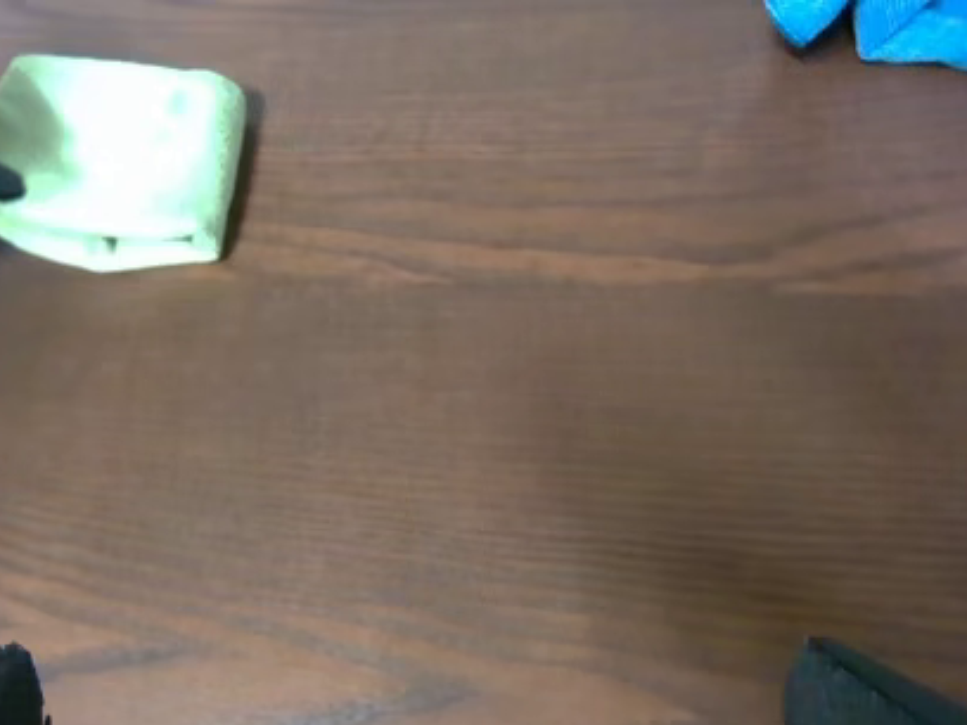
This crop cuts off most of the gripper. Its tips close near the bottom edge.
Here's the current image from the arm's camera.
[request] what in-plane offset gets the end effector aligned with the cloth seen at (117, 131) in the wrist cam view
a. 15cm to the right and 4cm up
b. 15cm to the left and 4cm up
c. 15cm to the left and 4cm down
d. 15cm to the right and 4cm down
[reply] b
[request] How far ahead of the fingertips is the cloth seen at (117, 131), measured along the gripper's pointing direction?
a. 62cm
b. 35cm
[reply] b
